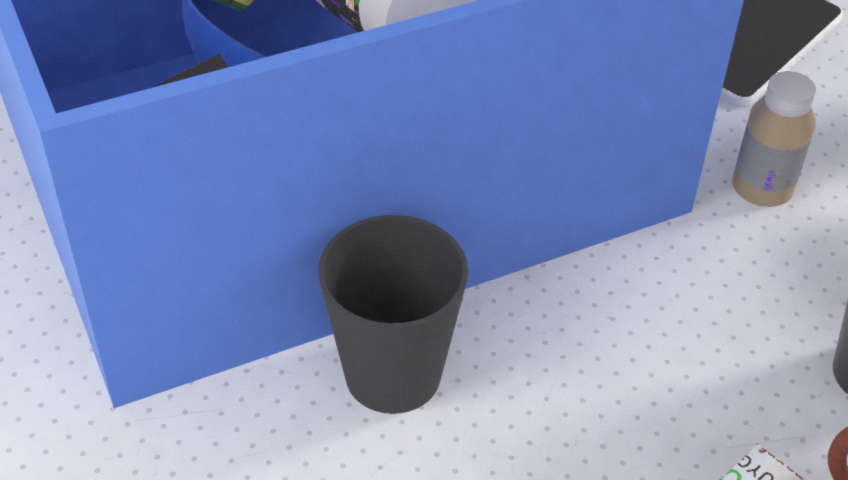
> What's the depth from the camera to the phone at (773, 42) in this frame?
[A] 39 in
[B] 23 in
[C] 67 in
A
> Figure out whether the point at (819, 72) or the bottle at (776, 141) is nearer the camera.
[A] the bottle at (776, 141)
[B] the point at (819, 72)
A
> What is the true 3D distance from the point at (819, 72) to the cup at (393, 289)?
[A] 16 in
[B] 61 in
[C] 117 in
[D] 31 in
A
